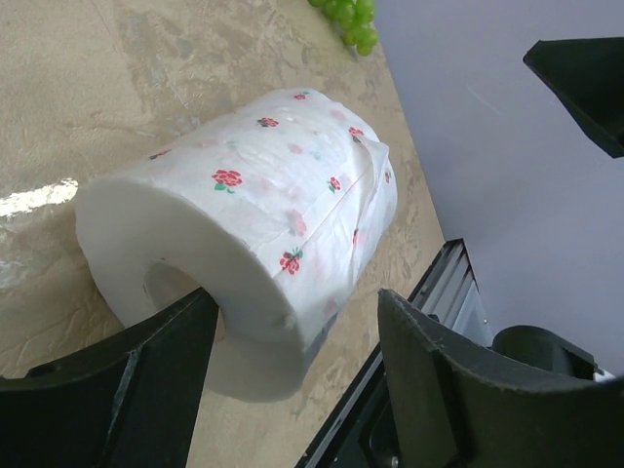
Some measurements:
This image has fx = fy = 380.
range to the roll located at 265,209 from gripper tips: 2 inches
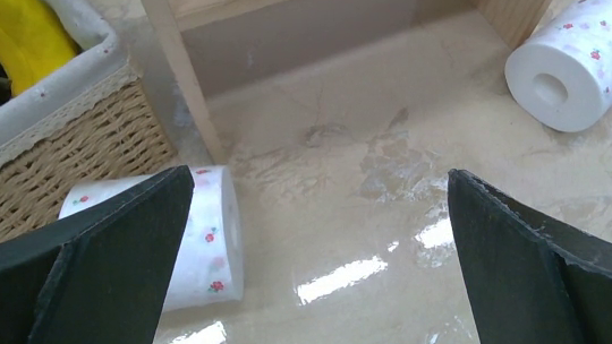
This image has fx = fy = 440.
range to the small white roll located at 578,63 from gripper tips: 14 inches
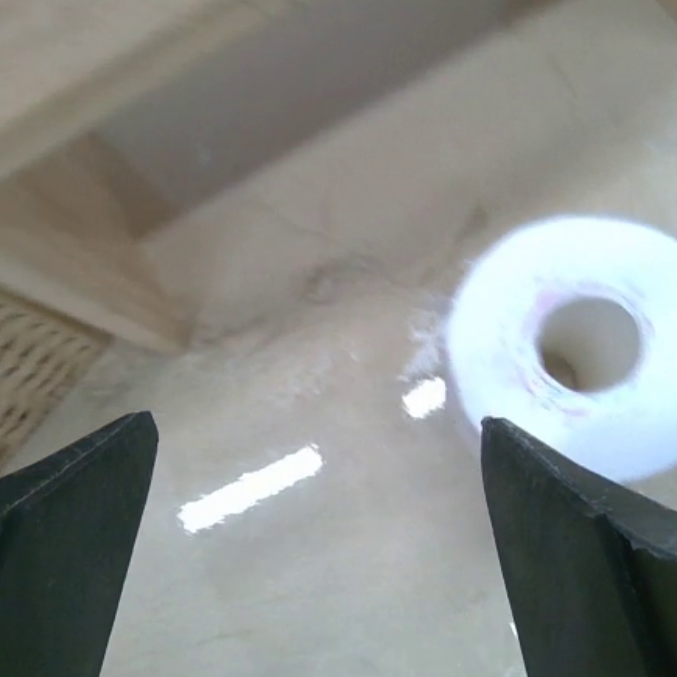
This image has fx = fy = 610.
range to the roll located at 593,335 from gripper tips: 6 inches
